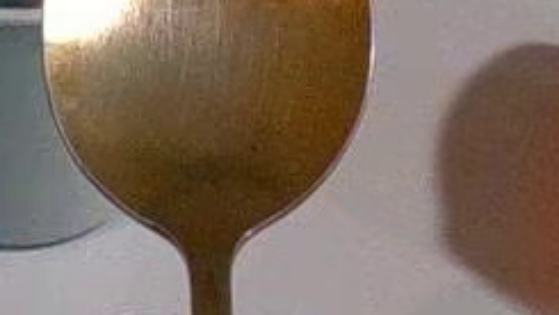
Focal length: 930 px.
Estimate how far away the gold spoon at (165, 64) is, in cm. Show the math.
Actual span ≈ 4.1 cm
Edges: (43, 8), (344, 146)
Span in pixels = √((344 − 43)² + (146 − 8)²) = 331 px
Depth = focal length × actual span / span in pixels = 930 × 4.1 / 331 = 11.5 cm
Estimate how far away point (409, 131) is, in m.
0.315
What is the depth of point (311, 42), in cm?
11.5
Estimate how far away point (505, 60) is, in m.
0.350
